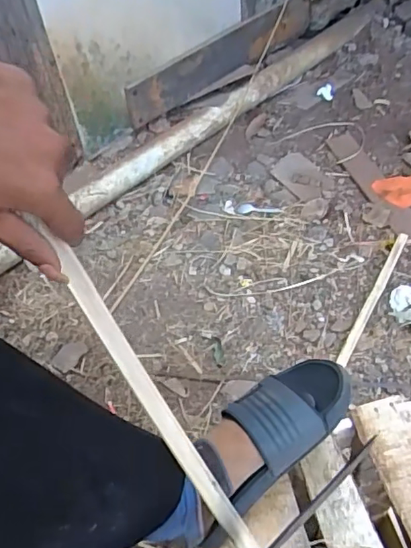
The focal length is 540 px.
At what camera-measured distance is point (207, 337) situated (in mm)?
1302

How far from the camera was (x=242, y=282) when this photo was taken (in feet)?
4.688

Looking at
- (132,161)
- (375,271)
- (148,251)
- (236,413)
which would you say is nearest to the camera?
(236,413)

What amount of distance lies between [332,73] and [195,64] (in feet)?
1.843

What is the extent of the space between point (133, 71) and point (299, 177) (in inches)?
23.33

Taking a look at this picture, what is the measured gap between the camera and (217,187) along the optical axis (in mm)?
1717

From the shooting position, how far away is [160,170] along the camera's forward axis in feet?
5.782

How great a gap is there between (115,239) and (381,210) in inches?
30.72

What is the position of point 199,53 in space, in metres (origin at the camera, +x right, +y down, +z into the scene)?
(-0.018, -0.724, 1.857)

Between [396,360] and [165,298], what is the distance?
0.599 meters

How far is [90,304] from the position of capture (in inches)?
14.70

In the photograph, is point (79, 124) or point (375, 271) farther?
point (79, 124)

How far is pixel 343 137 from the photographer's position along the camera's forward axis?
1817 mm

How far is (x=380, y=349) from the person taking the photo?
1.228 metres

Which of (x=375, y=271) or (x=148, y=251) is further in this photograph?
(x=148, y=251)

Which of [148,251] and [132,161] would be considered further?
[132,161]

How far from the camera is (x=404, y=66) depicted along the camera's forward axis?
2052 mm

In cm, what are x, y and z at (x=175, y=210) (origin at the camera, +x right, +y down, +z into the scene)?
(-8.9, -19.0, 166.2)

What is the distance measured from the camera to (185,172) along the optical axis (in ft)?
5.844

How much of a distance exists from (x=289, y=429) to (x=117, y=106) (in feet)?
4.463

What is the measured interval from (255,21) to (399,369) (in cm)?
136.3

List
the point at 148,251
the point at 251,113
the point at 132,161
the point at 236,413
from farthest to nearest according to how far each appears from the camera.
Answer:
the point at 251,113, the point at 132,161, the point at 148,251, the point at 236,413

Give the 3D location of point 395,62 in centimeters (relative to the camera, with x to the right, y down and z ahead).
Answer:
(72.1, -79.0, 207.5)
